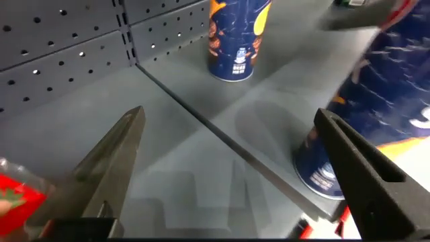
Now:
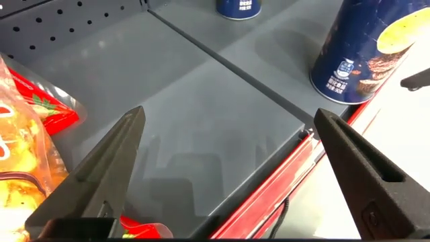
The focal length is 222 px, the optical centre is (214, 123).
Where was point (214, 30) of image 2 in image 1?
[206, 92]
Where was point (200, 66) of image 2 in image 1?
[191, 136]
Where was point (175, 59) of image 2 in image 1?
[164, 126]
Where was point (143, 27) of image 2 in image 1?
[130, 85]
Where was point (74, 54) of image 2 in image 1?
[50, 115]
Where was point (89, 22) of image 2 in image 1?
[70, 79]
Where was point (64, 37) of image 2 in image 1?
[39, 96]
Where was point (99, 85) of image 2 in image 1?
[76, 158]
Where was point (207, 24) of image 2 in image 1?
[198, 85]
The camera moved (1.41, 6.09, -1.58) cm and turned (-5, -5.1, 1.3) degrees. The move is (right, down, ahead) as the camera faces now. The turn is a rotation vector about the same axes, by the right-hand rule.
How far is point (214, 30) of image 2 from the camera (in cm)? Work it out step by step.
Same point in image 1: (206, 92)
Lens distortion: small
Without the rotation = (206, 92) rotated by (5, 5.1, -1.3) degrees = (225, 72)
Parallax in y = 72 - 30 = 42 px
Pixels from centre = 72 - 123 = -51 px
Depth = (focal length * move down - pixels from centre * move ahead) / parallax = (222 * 6.09 - (-51) * (-1.58)) / 42 = (1351.98 - 80.58) / 42 = 1271.4 / 42 = 30.3 cm
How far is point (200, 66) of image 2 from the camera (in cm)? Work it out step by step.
Same point in image 1: (191, 136)
Lens distortion: small
Without the rotation = (191, 136) rotated by (5, 5.1, -1.3) degrees = (211, 117)
Parallax in y = 117 - 66 = 51 px
Pixels from centre = 117 - 123 = -6 px
Depth = (focal length * move down - pixels from centre * move ahead) / parallax = (222 * 6.09 - (-6) * (-1.58)) / 51 = (1351.98 - 9.48) / 51 = 1342.5 / 51 = 26.3 cm
